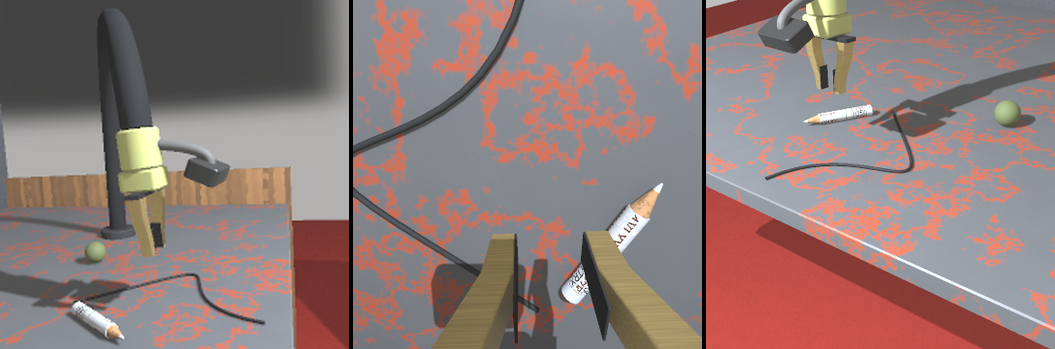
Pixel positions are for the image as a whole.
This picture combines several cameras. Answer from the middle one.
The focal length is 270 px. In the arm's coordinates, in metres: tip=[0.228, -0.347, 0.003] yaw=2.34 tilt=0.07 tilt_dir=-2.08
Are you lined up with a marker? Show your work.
Marker: at (621, 236)
Where the gripper would land: (540, 169)
Error right in the picture: about 0.059 m
Error up in the picture: about -0.049 m
Picture right, in the arm's axes = (cos(yaw), sin(yaw)) = (cos(2.34), sin(2.34)) = (-0.696, 0.718)
Picture up, in the arm's axes = (-sin(yaw), cos(yaw)) = (-0.718, -0.696)
Move = error right * picture right + error up * picture up = 0.059 * (-0.696, 0.718) + (-0.049) * (-0.718, -0.696) = (-0.006, 0.076) m
Goal = tip + move = (0.228, -0.347) + (-0.006, 0.076) = (0.222, -0.271) m
Length of the move = sqrt((-0.006)^2 + 0.076^2) = 0.076 m
Lined up (within 0.02 m)? 0.076 >= 0.02, so no
